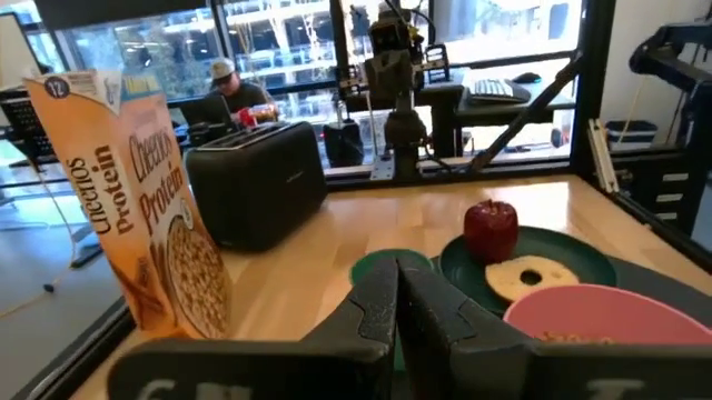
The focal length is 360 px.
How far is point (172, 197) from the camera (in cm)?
39.2
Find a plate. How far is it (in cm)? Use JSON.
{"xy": [547, 243], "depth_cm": 48.4}
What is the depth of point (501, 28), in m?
3.334
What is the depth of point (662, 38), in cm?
71.8
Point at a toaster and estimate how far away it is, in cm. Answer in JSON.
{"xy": [256, 171], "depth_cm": 56.5}
